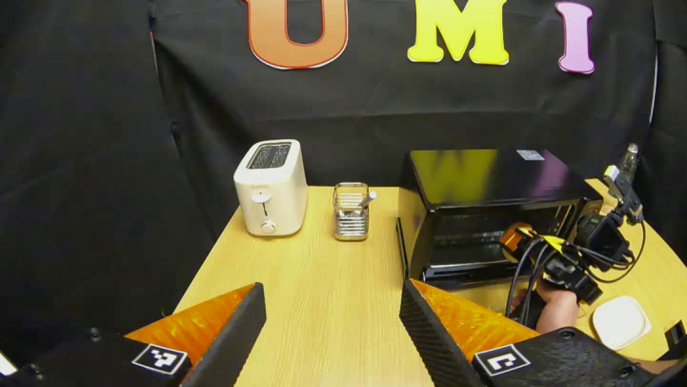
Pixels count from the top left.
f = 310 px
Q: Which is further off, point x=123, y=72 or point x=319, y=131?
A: point x=319, y=131
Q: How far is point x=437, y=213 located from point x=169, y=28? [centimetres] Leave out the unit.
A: 77.4
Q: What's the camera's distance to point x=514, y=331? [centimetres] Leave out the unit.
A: 9.4
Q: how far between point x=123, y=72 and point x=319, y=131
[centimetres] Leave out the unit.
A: 54.2
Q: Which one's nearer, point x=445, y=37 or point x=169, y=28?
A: point x=169, y=28
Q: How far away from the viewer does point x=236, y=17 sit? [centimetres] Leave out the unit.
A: 60.5
